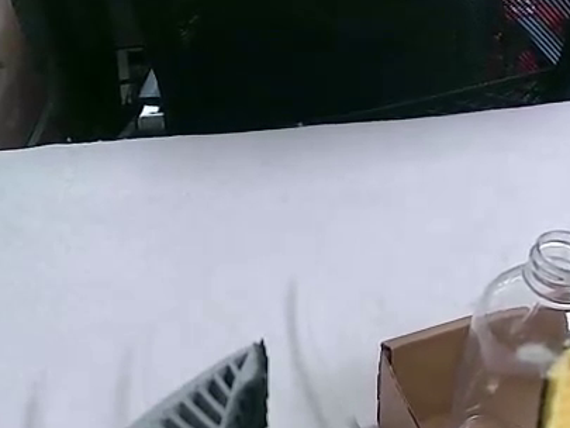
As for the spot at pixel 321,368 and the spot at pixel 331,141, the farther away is the spot at pixel 331,141.
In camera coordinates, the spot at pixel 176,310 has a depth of 34.0 cm.
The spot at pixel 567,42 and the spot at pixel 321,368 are 43.3 cm apart.
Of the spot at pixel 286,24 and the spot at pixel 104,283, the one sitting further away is the spot at pixel 286,24.
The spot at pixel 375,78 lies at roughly 60.6 cm from the camera.
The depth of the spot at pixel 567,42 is 57.9 cm.
